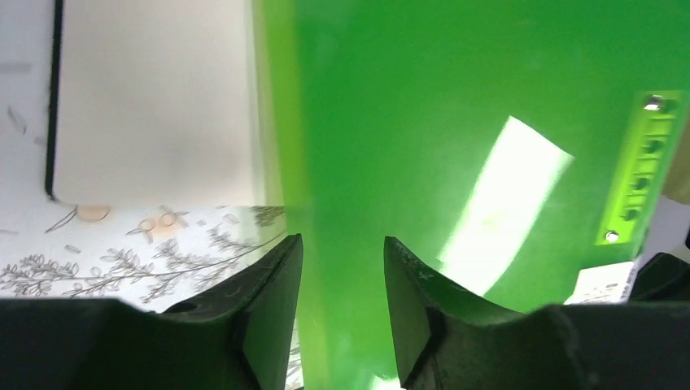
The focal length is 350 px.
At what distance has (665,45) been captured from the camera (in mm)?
199

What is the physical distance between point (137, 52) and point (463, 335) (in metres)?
0.14

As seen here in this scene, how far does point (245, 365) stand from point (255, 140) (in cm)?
12.5

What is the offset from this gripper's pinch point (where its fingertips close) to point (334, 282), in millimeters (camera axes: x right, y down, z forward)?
(-5, 33, 65)

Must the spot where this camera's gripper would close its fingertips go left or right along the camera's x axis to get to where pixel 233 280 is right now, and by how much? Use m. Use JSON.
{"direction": "left", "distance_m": 0.028}

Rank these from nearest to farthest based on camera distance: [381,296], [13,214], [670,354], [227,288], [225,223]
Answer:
[670,354]
[227,288]
[13,214]
[225,223]
[381,296]

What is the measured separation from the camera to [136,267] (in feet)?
0.53

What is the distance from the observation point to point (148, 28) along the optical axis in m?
0.13

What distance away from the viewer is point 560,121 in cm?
20.6

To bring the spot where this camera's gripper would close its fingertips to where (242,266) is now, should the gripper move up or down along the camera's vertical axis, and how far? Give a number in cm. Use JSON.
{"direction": "down", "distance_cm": 2.1}

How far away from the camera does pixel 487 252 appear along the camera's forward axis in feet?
0.74

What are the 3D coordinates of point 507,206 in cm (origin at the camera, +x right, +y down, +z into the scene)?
(10.1, 0.5, 21.8)

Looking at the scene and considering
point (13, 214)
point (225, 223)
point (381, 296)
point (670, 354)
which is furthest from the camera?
point (381, 296)

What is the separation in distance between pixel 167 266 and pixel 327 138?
0.338 ft

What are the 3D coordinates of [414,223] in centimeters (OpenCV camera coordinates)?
(4.1, 1.5, 21.0)

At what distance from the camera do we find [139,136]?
0.456 feet

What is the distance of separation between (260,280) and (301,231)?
10.8 cm

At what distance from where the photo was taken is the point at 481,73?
0.616ft

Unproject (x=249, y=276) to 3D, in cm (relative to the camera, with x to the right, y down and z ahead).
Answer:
(-2.6, 2.1, 9.5)

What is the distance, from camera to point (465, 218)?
216 millimetres

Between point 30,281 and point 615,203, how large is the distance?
31.6 centimetres

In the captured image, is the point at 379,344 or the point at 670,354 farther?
the point at 379,344

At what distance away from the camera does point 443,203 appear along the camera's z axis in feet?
0.69

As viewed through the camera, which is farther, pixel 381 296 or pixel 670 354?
pixel 381 296

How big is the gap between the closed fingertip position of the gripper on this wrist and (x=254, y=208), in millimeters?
69
